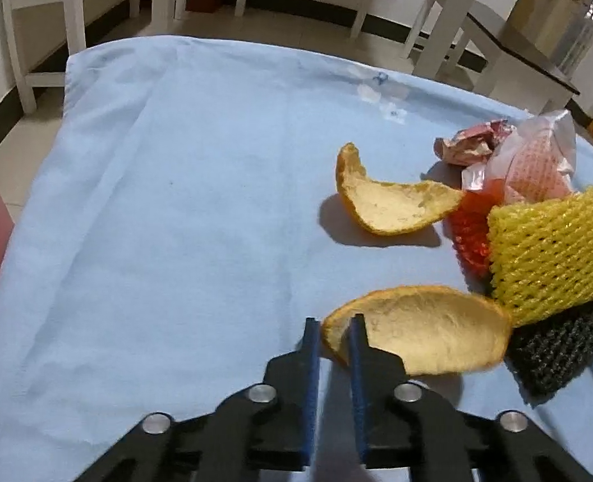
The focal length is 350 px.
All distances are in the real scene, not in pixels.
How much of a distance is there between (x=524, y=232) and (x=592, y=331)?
0.076 metres

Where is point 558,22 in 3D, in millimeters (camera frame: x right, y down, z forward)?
(2308, -2019, 1974)

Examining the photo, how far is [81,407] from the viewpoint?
94 mm

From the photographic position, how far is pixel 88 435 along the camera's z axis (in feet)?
0.292

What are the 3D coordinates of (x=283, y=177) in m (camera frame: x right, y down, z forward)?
(-0.007, -0.032, 0.174)

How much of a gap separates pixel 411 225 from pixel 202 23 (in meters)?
1.589

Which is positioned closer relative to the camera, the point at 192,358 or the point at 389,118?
the point at 192,358

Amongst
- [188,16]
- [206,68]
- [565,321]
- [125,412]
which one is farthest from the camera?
[188,16]

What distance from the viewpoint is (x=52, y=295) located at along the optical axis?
0.110m

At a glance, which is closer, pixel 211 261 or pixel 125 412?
pixel 125 412

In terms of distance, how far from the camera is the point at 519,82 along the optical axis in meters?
0.723

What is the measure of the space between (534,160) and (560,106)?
0.964m

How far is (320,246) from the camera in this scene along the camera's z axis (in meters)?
0.157

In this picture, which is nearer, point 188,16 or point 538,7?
point 188,16

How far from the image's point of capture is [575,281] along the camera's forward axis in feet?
0.397

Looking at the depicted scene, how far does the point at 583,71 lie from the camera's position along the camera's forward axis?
1.718 m

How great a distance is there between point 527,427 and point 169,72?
0.244 metres

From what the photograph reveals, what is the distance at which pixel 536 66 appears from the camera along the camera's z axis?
67.4cm

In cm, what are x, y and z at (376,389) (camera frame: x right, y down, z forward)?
(2.0, 3.9, 8.2)

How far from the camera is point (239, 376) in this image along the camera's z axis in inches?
4.59

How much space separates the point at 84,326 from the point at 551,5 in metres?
3.701

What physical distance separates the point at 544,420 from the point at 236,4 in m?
1.924

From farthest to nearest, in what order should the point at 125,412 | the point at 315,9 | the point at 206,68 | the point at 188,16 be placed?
the point at 315,9 > the point at 188,16 > the point at 206,68 > the point at 125,412
